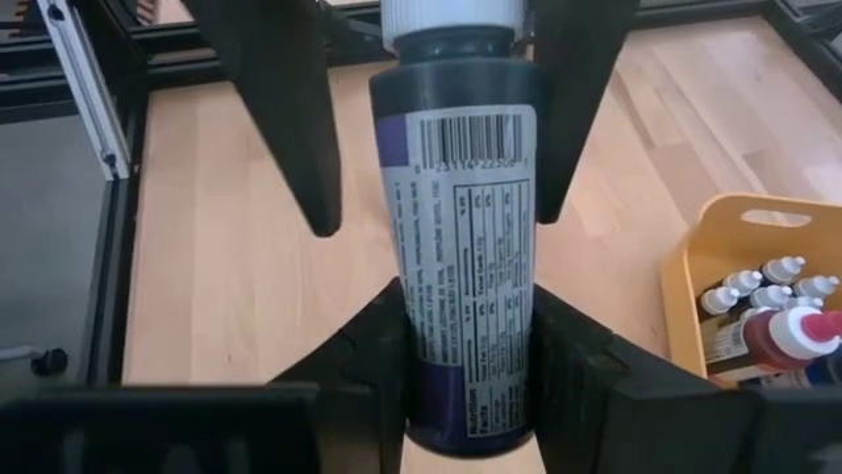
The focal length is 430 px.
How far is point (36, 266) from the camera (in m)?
1.162
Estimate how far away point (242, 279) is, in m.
0.341
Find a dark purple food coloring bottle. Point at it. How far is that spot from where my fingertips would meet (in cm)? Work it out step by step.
Where the fingertips would meet: pixel (460, 308), depth ≈ 10.9 cm
Dark purple food coloring bottle: pixel (461, 198), depth ≈ 7.4 cm
Forward = object depth − fingertip depth = 7.4 − 10.9 = -3.5 cm
Right of the fingertips ≈ -0.3 cm
Down from the fingertips ≈ -2.5 cm
Straight-line distance = √(forward² + right² + down²) = √((-3.5)² + (-0.3)² + (-2.5)²) = 4.3 cm
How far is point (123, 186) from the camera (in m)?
0.375
